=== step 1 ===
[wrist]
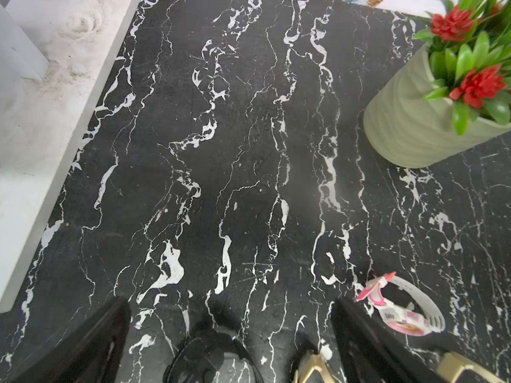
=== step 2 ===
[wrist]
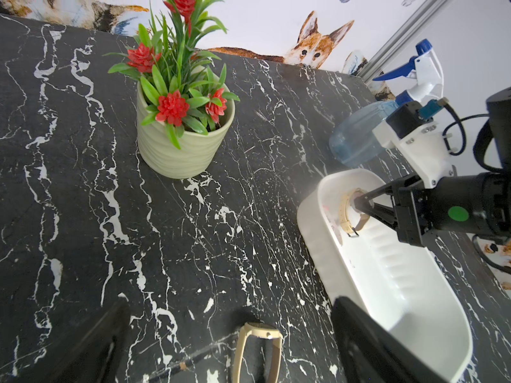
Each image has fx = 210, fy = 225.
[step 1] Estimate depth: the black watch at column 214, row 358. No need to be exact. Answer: About 153 millimeters
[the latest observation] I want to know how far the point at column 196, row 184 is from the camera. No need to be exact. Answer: About 280 millimeters
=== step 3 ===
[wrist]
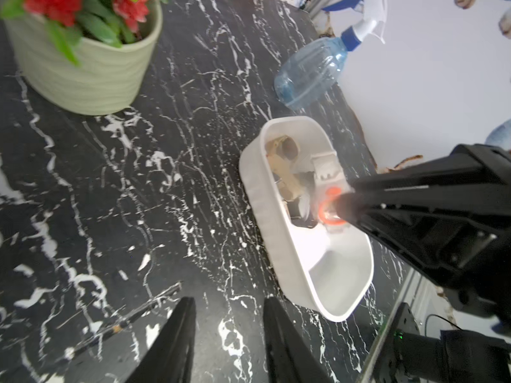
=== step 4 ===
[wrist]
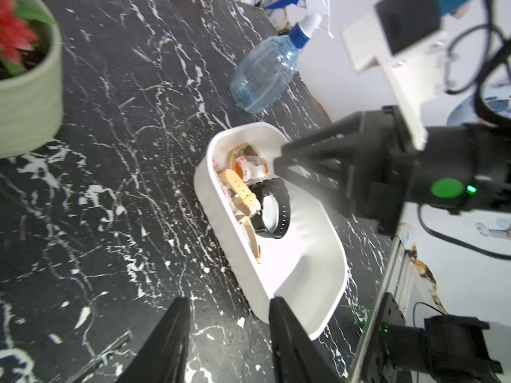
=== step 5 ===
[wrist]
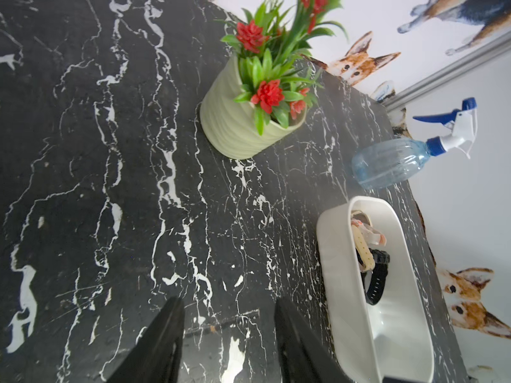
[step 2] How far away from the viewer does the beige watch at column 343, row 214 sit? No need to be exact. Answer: About 364 millimeters
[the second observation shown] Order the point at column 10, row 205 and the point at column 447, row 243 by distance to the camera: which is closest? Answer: The point at column 10, row 205
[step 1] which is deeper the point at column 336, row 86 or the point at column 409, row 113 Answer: The point at column 336, row 86
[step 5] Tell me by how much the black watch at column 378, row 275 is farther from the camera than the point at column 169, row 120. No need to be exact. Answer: About 147 millimeters
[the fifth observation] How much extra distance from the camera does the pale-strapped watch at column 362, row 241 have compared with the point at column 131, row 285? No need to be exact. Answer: About 142 millimeters
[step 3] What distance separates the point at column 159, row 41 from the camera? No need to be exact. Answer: About 269 millimeters
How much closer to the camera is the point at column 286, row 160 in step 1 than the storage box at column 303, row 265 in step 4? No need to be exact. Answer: 96 millimeters
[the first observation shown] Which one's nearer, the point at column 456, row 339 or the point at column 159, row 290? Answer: The point at column 159, row 290
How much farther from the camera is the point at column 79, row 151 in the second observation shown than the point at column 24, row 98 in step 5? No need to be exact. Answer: 65 millimeters
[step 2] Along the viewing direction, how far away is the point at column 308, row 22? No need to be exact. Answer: About 487 millimeters
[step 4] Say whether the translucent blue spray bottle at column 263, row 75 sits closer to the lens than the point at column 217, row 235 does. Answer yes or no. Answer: No
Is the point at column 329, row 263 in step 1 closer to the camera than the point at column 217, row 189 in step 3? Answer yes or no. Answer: Yes
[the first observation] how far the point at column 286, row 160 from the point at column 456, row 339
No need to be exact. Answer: About 231 millimeters
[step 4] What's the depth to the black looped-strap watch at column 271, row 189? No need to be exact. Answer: About 306 millimeters
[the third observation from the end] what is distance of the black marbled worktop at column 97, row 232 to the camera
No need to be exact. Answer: About 177 millimeters
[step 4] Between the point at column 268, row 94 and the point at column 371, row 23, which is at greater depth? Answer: The point at column 268, row 94
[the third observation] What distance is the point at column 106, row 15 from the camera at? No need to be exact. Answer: About 124 millimeters
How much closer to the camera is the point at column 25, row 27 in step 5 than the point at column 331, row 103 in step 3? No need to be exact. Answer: 382 millimeters
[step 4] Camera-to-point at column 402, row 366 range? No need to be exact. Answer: About 406 millimeters
